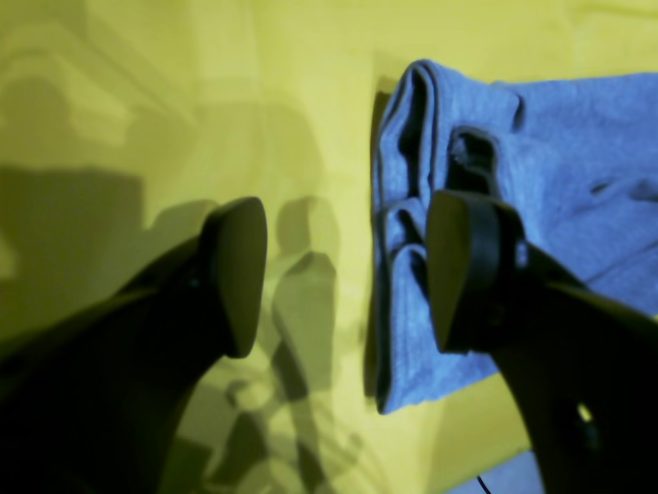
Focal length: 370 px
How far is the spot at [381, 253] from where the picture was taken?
7.4 inches.
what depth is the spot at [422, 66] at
6.7 inches.
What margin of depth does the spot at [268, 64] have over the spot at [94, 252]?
1.2 inches.
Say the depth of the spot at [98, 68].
6.2 inches.
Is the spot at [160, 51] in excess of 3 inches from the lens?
Yes.
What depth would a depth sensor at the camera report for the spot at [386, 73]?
8.1 inches.
